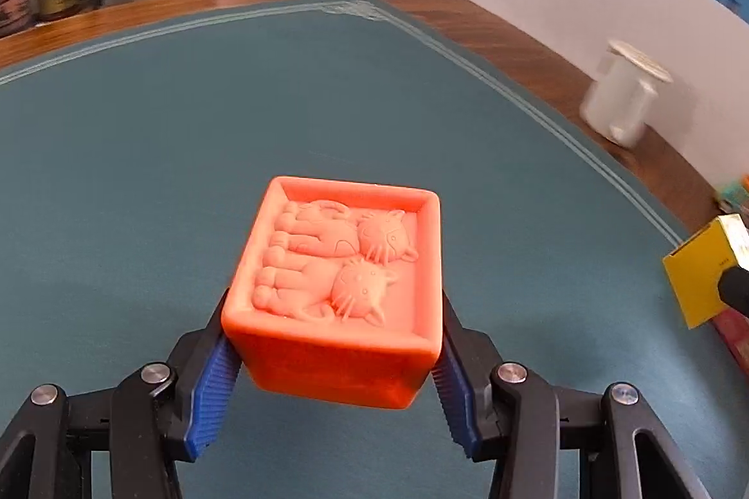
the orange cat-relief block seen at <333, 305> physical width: 0.051 metres
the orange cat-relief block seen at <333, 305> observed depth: 0.090 metres
